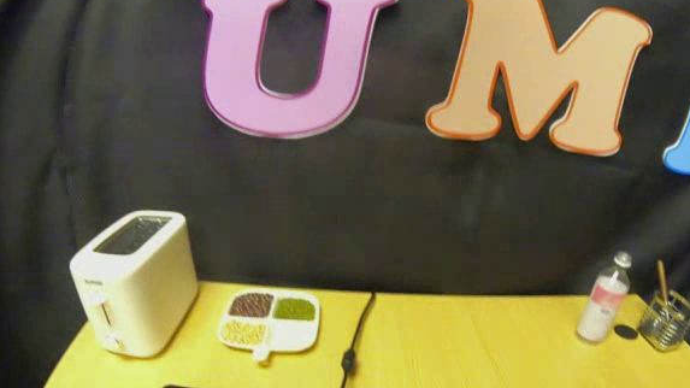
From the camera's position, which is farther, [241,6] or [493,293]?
[493,293]

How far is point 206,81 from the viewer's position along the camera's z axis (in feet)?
1.889

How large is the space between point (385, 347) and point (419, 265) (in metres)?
0.182

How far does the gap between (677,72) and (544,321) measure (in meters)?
0.599

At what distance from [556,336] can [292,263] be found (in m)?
0.494

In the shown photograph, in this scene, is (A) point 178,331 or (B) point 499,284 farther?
(B) point 499,284

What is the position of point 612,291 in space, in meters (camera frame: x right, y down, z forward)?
(0.419, 0.168, 0.484)

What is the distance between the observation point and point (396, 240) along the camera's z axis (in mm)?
639

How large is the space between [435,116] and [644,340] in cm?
61.1

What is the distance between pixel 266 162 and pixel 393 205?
0.219 metres

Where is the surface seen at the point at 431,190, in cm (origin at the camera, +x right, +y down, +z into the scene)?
(13.7, -0.6, 60.2)

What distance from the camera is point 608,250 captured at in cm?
62.5

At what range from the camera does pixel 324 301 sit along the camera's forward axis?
0.658m

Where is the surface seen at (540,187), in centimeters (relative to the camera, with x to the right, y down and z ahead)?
(32.0, -2.0, 58.1)

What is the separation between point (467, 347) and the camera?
1.766 ft

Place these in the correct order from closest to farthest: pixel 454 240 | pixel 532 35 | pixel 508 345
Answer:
pixel 532 35 → pixel 508 345 → pixel 454 240

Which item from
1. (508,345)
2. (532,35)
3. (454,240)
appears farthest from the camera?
(454,240)

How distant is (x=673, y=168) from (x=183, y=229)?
35.47 inches

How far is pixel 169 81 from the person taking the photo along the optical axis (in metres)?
0.581

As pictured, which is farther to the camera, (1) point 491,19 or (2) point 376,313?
(2) point 376,313

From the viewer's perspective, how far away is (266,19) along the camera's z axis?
1.756ft

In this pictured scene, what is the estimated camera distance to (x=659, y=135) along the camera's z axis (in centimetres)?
52.3

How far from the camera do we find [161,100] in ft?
1.937
